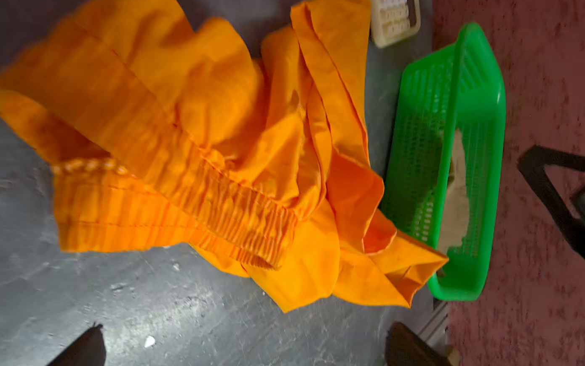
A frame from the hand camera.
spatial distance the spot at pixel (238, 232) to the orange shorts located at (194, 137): 64 millimeters
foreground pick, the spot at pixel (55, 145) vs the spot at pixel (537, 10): the spot at pixel (55, 145)
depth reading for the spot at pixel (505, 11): 592 millimeters
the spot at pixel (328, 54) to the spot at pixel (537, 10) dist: 495 millimeters
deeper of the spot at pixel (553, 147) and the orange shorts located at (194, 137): the spot at pixel (553, 147)
